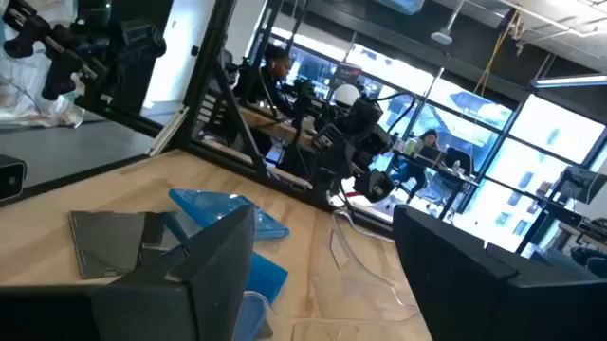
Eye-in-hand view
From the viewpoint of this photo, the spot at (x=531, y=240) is 3553 millimetres away.
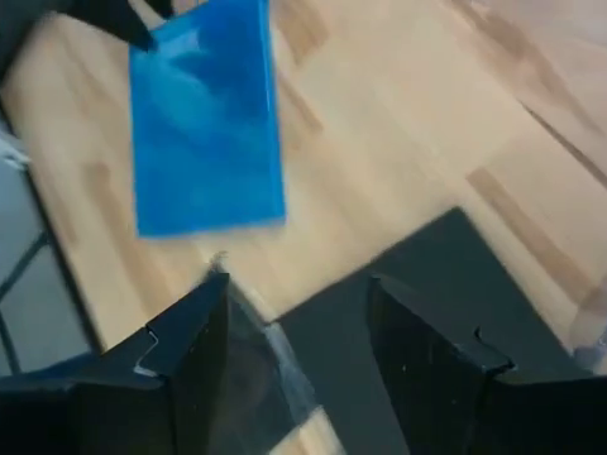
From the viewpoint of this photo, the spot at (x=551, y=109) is 218 millimetres away.
